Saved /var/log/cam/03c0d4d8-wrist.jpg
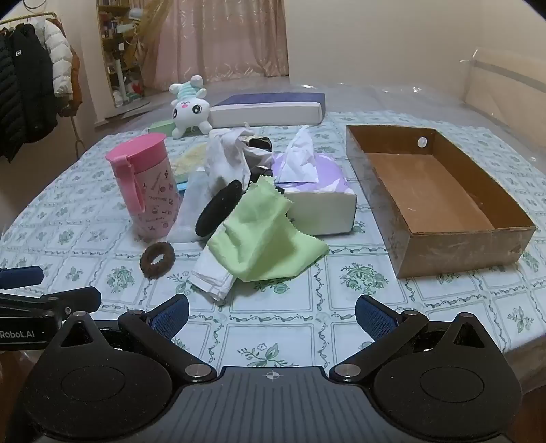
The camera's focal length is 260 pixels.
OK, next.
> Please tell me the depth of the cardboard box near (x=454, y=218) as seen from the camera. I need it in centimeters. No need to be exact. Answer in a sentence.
The camera is 32 centimeters from the cardboard box near (x=454, y=218).
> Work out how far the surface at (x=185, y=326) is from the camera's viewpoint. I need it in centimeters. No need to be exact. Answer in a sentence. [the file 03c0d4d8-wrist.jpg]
The surface at (x=185, y=326) sits about 24 centimeters away.
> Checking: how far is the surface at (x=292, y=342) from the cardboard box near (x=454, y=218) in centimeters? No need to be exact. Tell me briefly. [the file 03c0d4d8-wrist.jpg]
Straight line: 30 centimeters.
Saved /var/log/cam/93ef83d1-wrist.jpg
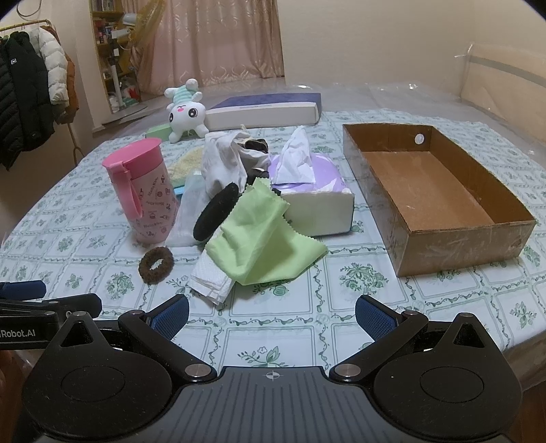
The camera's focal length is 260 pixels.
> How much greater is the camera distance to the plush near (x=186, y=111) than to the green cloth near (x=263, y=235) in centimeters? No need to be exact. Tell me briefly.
Roughly 39 centimeters.
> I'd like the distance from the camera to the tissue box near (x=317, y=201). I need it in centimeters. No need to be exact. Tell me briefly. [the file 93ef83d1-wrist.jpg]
28 centimeters.
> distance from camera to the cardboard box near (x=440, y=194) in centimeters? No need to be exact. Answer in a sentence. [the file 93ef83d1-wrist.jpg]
The camera is 35 centimeters from the cardboard box near (x=440, y=194).
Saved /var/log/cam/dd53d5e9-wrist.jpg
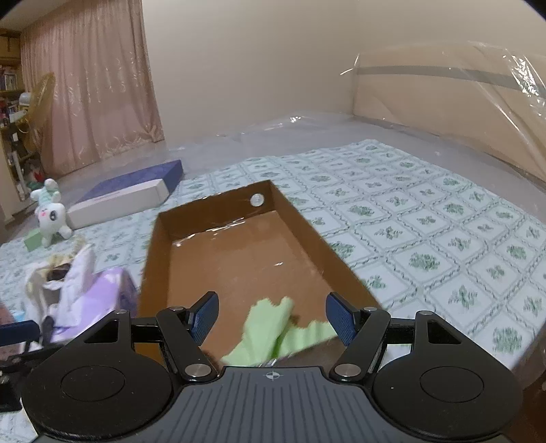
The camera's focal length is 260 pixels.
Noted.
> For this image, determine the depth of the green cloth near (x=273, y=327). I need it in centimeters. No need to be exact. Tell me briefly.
Roughly 25 centimeters from the viewpoint.
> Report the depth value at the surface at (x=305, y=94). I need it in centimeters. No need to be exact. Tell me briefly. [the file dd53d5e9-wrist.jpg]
About 139 centimeters.
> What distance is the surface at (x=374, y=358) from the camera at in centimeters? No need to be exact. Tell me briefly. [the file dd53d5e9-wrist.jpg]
Close to 7 centimeters.
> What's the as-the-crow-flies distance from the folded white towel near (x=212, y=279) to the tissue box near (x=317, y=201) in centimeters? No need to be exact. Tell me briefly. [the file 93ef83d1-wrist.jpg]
roughly 14 centimeters
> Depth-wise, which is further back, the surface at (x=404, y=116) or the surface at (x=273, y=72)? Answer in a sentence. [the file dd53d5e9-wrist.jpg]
The surface at (x=273, y=72) lies farther out.
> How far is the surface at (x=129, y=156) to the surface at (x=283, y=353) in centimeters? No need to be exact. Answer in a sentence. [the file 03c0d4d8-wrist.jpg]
It's about 28 centimeters.
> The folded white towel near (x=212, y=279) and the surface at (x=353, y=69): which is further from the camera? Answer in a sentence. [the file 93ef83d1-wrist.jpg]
The surface at (x=353, y=69) is deeper.
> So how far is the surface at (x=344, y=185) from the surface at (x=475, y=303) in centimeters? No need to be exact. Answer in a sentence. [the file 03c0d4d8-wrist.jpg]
They're about 21 centimeters apart.
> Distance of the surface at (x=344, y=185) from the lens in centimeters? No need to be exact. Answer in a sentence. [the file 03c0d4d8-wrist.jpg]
Its depth is about 29 centimeters.
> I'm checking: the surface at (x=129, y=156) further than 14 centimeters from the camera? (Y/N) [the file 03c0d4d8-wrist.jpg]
Y
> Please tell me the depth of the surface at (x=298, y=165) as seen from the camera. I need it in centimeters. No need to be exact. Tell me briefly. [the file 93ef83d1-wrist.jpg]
31 centimeters.
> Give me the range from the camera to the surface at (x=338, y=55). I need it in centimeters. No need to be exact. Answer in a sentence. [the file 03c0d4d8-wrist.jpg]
Its depth is about 118 centimeters.
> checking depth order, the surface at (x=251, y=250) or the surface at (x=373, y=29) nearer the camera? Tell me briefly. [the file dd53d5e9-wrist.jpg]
Going with the surface at (x=251, y=250).
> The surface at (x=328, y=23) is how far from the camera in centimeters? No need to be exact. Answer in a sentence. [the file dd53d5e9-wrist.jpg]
The surface at (x=328, y=23) sits about 116 centimeters away.
